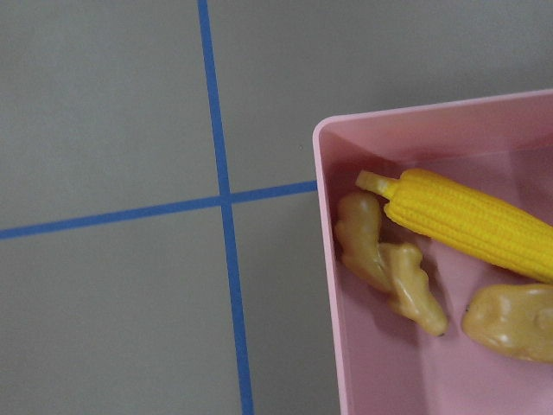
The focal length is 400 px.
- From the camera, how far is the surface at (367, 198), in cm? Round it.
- About 33cm.
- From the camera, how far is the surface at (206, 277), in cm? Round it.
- About 36cm.
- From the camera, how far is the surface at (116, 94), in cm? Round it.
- About 41cm.
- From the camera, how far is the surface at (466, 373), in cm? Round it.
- About 32cm.
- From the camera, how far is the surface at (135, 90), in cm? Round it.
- About 41cm.
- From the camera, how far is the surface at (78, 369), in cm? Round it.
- About 36cm.
